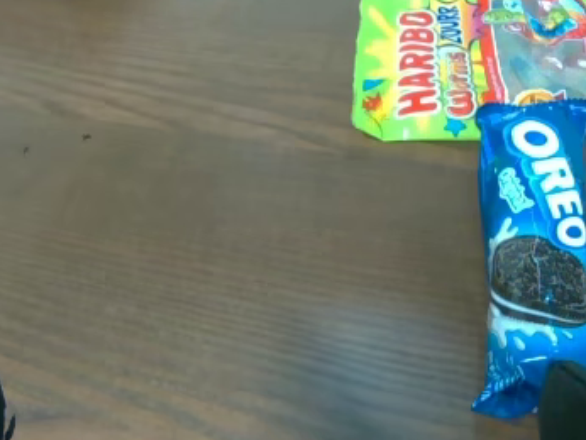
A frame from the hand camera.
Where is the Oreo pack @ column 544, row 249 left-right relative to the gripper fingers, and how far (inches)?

4.3 right

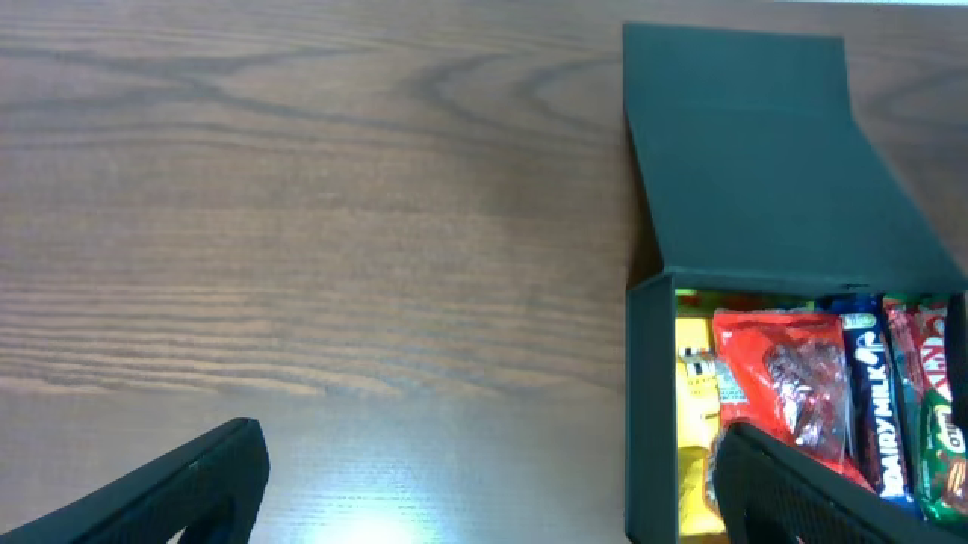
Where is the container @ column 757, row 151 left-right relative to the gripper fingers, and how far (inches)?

8.4 right

